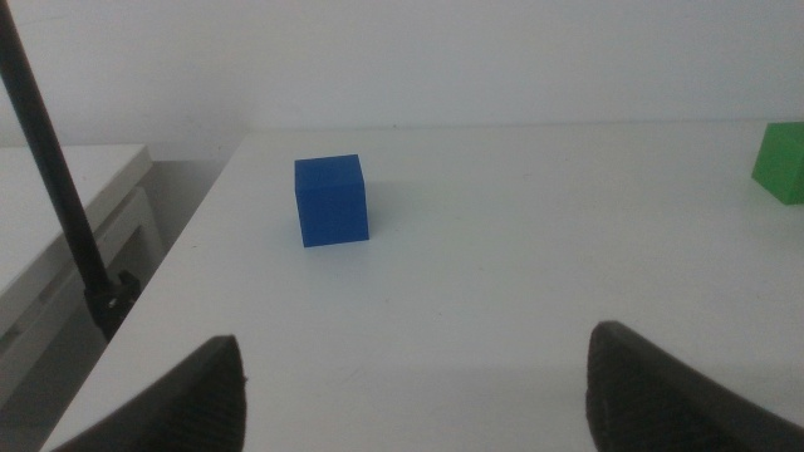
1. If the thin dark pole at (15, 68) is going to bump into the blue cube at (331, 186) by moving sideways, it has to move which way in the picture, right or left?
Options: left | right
right
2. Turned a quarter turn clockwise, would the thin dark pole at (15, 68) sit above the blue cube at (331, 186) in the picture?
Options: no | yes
yes
